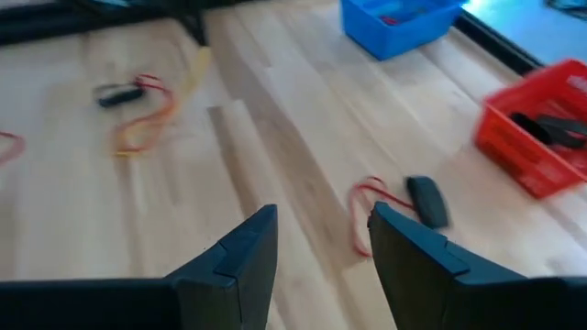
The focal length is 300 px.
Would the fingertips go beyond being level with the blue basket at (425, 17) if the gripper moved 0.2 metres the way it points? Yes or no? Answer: No.
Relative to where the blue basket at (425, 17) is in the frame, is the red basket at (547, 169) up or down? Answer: Down.
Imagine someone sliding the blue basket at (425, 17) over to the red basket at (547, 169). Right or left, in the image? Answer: Right.
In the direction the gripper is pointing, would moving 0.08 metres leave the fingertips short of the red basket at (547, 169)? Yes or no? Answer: Yes.
